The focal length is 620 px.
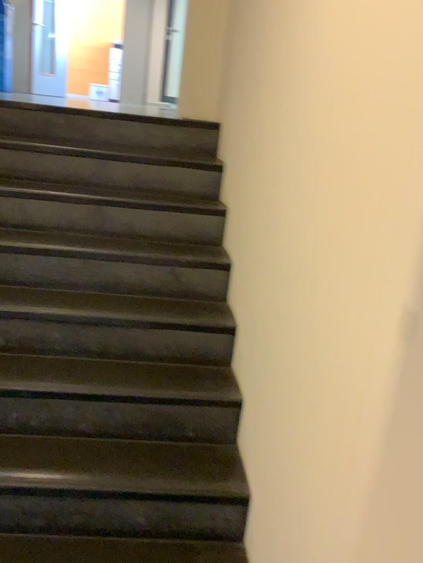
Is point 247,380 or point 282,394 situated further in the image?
point 247,380

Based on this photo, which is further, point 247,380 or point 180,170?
point 180,170

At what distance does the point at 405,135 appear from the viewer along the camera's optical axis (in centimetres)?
97

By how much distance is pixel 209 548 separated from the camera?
5.91ft

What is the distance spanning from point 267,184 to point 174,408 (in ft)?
2.56

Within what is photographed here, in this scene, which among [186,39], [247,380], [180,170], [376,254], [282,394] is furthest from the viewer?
[186,39]

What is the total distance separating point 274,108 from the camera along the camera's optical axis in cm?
188

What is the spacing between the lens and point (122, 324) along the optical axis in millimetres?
2224

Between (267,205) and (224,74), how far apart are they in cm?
146

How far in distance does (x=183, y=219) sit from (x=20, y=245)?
730 millimetres

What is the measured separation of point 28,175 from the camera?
276cm

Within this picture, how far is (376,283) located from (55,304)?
1.50 metres

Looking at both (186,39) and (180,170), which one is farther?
(186,39)

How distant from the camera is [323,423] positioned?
1.22 m

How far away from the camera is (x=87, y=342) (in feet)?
7.15

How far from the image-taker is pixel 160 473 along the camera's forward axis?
6.10 ft

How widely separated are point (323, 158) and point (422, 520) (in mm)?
1211

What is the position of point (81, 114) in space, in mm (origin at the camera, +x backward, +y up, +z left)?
(-3080, 831, 648)

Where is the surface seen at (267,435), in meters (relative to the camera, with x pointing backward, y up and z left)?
(-1.62, -0.41, -0.15)

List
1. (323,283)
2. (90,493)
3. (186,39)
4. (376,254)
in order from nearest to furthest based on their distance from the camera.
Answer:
1. (376,254)
2. (323,283)
3. (90,493)
4. (186,39)

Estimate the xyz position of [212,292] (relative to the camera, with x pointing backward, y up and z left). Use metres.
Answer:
(-2.46, -0.04, 0.00)

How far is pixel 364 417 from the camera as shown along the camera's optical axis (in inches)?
40.0

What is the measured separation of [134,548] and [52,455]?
37cm
